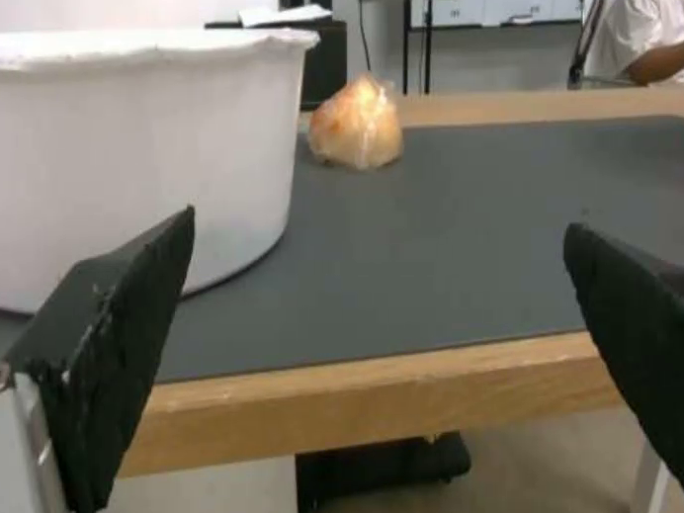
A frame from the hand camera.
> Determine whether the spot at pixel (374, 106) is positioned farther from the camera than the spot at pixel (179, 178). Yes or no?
yes
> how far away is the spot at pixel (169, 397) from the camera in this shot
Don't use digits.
eight inches
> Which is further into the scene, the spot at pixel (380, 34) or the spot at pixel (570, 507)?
the spot at pixel (380, 34)
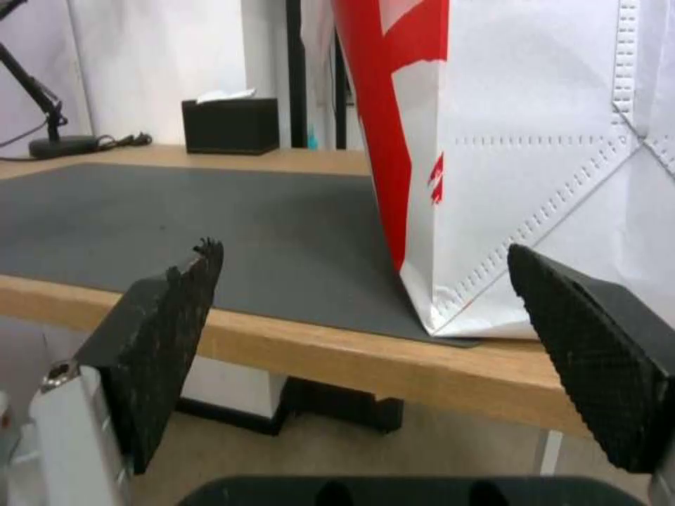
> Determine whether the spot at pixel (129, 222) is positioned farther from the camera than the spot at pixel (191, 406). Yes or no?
no
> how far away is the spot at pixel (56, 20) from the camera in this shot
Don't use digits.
thirty-eight inches
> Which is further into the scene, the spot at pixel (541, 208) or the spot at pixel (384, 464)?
the spot at pixel (384, 464)
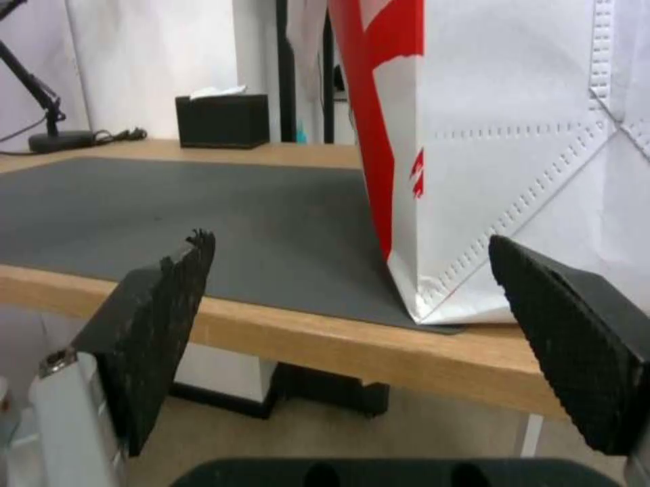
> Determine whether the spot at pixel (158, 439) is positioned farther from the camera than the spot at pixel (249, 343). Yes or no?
yes
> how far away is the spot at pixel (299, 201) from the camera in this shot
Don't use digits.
nineteen inches
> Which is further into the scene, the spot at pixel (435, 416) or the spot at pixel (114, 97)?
the spot at pixel (435, 416)
